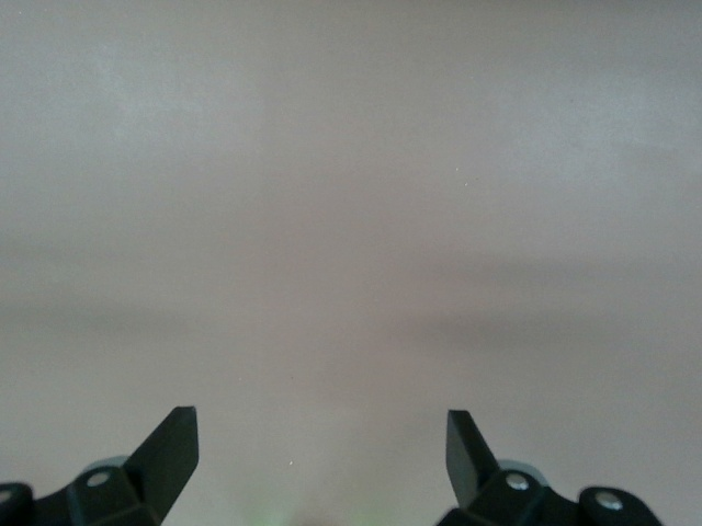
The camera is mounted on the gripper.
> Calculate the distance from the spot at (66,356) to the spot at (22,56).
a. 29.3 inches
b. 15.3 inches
b
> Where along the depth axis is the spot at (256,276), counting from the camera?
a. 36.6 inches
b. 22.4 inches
b
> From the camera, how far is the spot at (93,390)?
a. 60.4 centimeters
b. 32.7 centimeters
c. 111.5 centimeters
a
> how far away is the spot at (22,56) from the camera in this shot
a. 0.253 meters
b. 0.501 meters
b
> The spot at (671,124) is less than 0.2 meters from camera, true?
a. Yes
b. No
b
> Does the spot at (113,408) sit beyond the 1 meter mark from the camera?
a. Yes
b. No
b
